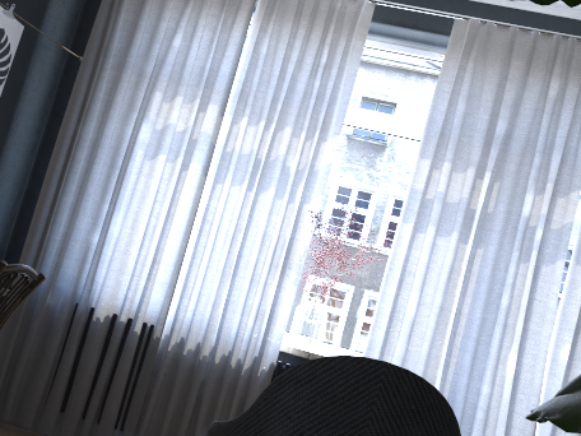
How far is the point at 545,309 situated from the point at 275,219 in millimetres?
1466

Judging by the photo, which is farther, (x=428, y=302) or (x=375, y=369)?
(x=428, y=302)

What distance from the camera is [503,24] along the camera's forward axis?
239 inches

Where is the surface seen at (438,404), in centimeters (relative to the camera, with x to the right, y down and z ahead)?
(32, 40, 245)

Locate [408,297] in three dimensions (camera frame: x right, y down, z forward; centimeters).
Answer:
(60, 41, 588)

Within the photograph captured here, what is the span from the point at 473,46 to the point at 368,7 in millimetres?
617

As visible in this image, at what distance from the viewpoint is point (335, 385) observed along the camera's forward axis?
242 cm

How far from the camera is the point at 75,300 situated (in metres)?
6.33

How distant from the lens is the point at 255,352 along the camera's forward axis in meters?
6.04

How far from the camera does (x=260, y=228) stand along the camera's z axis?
6.15 metres

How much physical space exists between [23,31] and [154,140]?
0.95 metres

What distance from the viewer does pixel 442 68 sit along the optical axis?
6.12 m

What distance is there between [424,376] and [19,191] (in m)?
2.61

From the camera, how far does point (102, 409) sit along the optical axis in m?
6.16

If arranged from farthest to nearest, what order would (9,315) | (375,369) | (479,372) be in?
1. (479,372)
2. (9,315)
3. (375,369)

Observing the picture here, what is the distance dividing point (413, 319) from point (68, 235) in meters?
2.00

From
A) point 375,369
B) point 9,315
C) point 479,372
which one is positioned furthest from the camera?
point 479,372

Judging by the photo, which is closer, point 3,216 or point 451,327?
point 451,327

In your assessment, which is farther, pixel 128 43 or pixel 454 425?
pixel 128 43

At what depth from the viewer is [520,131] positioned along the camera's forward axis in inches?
235

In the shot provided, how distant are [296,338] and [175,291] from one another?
71 centimetres

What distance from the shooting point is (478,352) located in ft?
18.8

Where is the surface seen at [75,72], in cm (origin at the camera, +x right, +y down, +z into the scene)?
(-130, -88, 674)
